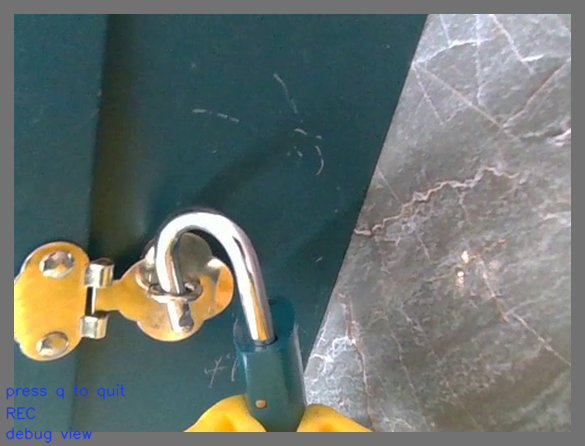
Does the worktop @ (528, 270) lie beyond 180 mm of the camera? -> No
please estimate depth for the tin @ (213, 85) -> 80 mm
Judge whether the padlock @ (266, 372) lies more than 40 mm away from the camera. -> Yes
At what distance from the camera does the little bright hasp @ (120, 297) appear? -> 84 mm
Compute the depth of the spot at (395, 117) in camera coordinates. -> 102 mm
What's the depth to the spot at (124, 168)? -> 77 mm
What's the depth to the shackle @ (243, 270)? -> 77 mm
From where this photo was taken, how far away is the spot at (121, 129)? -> 75 mm
